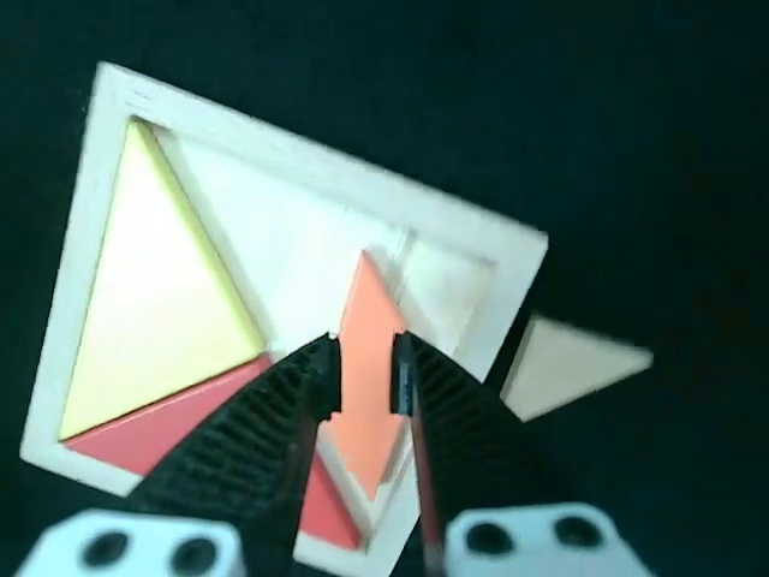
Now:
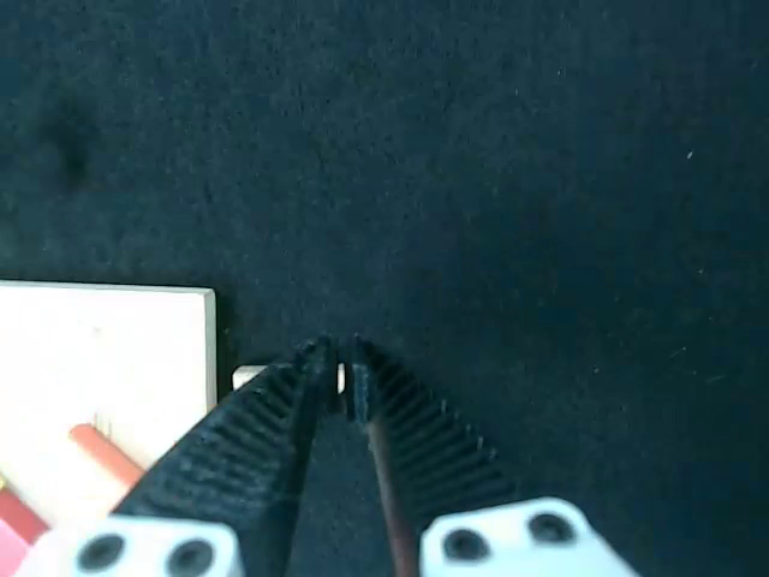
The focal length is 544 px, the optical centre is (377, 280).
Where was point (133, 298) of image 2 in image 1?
[474, 219]
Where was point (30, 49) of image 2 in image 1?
out of view
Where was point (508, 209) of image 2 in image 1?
out of view
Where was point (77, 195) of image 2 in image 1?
[446, 93]
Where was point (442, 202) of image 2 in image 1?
out of view
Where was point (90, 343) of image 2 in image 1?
[398, 244]
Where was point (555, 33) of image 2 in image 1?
out of view
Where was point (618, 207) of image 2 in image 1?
out of view
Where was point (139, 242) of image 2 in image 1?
[487, 162]
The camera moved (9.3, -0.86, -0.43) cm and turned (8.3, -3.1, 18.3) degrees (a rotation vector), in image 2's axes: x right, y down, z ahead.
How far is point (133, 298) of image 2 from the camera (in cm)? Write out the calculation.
Same point in image 1: (474, 219)
Lens distortion: small
Corrected for the turn = (474, 219) rotated by (-8.3, 3.1, -18.3) degrees = (491, 265)
Parallax in x = 491 − 133 = 358 px
Pixels from centre = 491 − 377 = 114 px
Depth = (focal length × move right − pixels from centre × move ahead) ÷ parallax = (544 × 9.3 − 114 × (-0.43)) ÷ 358 = (5059.2 − (-49.02)) ÷ 358 = 5108.22 ÷ 358 = 14.3 cm
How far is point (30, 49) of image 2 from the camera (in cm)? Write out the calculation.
Same point in image 1: out of view, so can't triangulate
Depth by eye ≈ 14.3 cm
